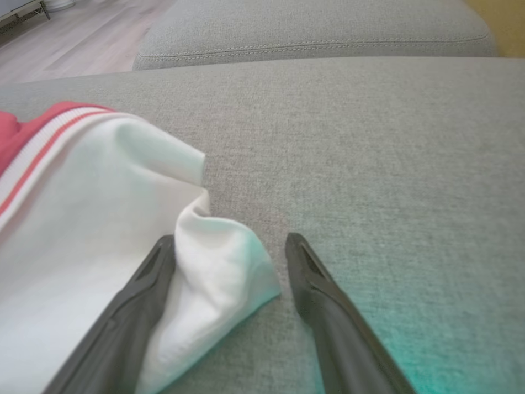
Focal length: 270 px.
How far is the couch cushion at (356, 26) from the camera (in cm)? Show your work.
Real size ≈ 48.2 cm
Endpoints: (146, 35), (484, 22)
Size in pixels = sqrt((484 - 146)^2 + (35 - 22)^2) = 338 px
Depth = focal length * real size / size in pixels = 270 * 48.2 / 338 = 38.5 cm
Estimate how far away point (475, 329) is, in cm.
8.0
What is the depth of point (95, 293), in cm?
9.5
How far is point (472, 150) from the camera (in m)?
0.127
